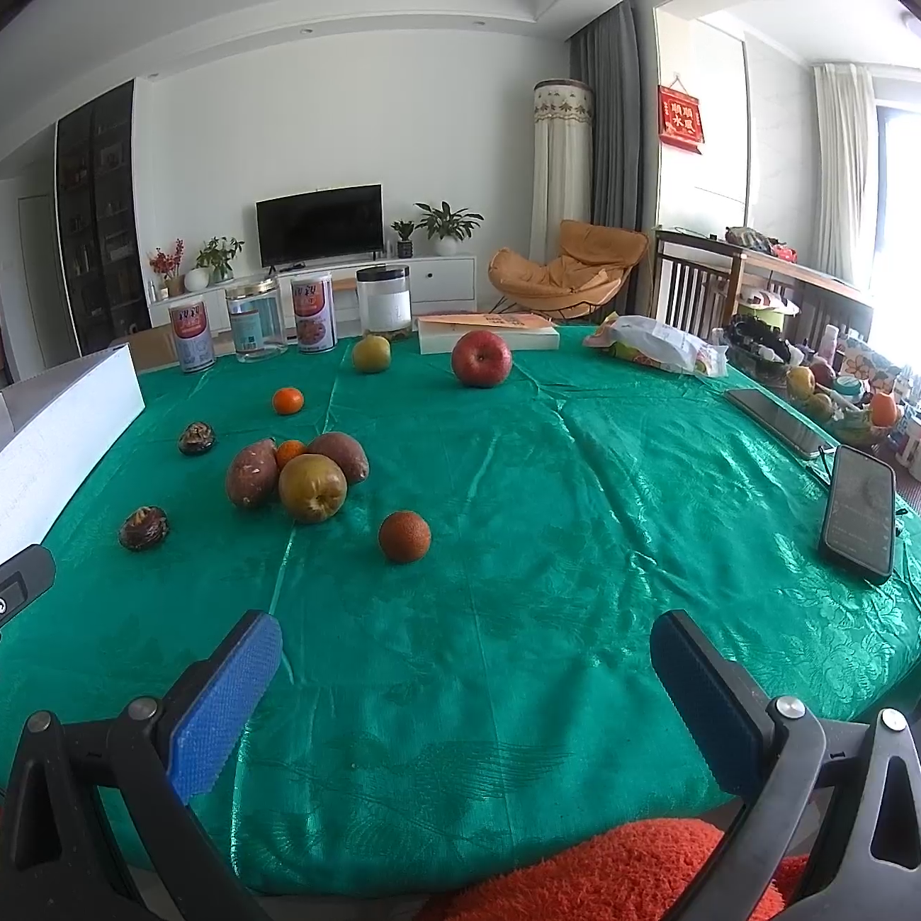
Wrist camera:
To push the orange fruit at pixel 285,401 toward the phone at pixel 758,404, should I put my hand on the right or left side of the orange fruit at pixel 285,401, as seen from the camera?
left
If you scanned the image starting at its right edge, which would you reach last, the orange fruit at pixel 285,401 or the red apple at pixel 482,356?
the orange fruit
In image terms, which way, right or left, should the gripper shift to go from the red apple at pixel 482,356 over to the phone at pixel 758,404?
right
